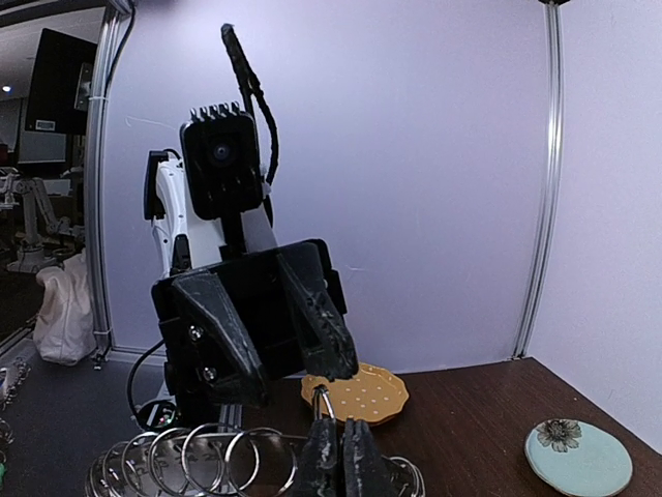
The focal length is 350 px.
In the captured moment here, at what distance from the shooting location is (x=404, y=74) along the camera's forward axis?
25.44 inches

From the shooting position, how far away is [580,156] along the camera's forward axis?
26.17 inches

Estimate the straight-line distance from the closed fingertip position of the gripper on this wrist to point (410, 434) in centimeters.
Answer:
50.3

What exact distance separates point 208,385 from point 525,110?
33.75 inches

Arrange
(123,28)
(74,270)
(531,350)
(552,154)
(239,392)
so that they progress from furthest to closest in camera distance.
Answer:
(531,350), (552,154), (74,270), (123,28), (239,392)

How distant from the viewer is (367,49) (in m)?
0.621

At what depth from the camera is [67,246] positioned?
1005mm

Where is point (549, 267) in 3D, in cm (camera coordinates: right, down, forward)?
(53.5, 5.5, 76.5)

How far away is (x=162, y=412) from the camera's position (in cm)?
48.8

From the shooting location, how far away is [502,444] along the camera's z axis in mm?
471

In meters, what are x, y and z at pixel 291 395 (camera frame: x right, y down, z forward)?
(-0.081, 0.274, 0.603)

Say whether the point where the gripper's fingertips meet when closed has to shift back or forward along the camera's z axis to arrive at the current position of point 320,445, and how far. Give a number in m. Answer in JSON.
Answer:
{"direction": "back", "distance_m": 0.017}

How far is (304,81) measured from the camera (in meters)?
0.615

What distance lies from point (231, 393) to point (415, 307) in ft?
2.184

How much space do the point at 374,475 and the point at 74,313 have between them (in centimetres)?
71.5

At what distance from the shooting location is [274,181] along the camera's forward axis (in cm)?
64.9

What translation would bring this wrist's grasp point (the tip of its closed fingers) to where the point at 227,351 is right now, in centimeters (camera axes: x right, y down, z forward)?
(-4.0, -1.7, 2.6)

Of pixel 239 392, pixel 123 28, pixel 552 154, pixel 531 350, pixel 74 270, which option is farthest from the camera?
pixel 531 350

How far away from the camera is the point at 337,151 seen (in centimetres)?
65.9

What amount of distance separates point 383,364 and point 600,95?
2.630 ft

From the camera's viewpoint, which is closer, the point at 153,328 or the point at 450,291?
the point at 153,328

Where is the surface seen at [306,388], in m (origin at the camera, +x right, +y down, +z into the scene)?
(-0.051, 0.256, 0.595)

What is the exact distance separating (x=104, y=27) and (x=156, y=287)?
0.667 m

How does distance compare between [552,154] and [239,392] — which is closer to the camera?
[239,392]

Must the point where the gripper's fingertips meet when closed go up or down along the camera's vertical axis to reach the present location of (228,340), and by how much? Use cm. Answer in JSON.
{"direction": "up", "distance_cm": 2.2}

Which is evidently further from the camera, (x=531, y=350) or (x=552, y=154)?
(x=531, y=350)

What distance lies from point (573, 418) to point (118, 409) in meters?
0.828
